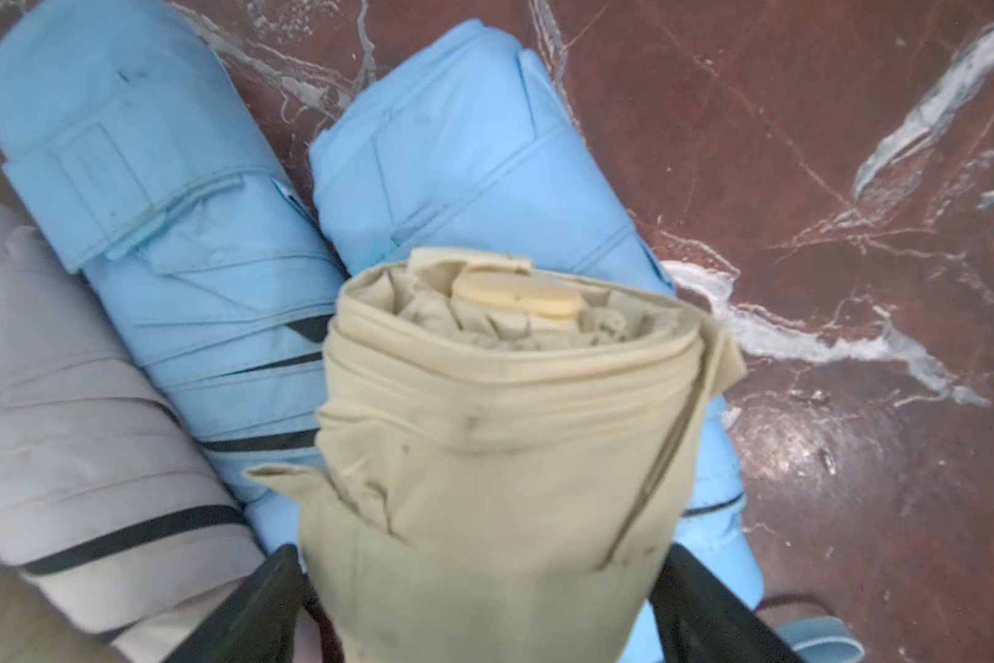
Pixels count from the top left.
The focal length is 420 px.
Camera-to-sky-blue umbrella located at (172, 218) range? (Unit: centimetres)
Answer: 10.6 cm
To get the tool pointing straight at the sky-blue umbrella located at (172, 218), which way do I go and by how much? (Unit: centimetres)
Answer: left by 7.9 cm; up by 6.4 cm
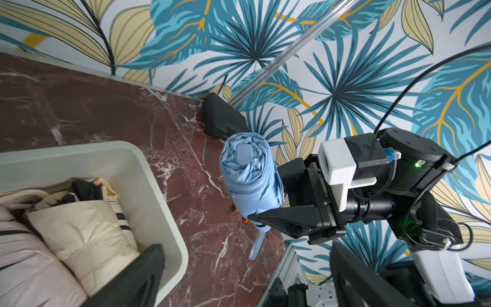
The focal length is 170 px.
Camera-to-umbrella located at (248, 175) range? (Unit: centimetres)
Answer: 14.2 cm
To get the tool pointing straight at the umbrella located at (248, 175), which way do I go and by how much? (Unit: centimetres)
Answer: right by 0.3 cm; up by 0.8 cm
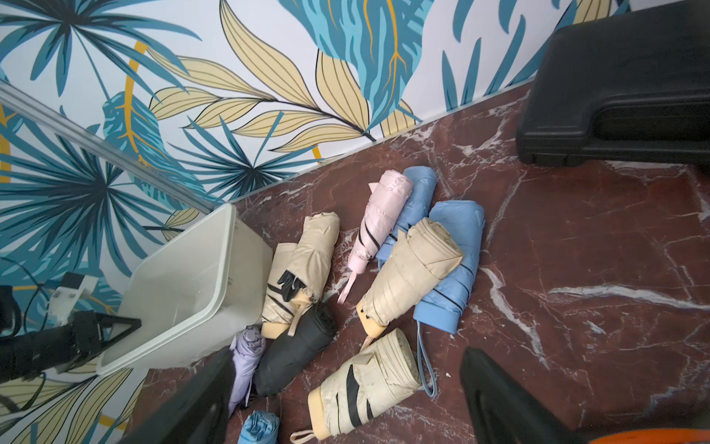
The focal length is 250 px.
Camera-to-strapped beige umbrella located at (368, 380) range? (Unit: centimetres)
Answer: 29.9 cm
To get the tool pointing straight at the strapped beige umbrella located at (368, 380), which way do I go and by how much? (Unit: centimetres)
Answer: right by 2.2 cm; down by 20.7 cm
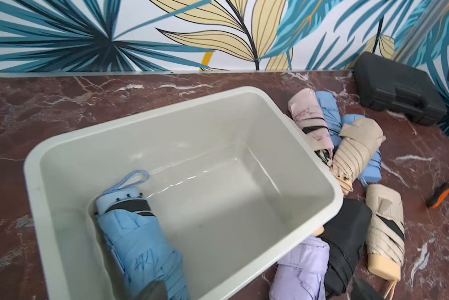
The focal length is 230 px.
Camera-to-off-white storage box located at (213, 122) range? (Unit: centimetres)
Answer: 34.0 cm
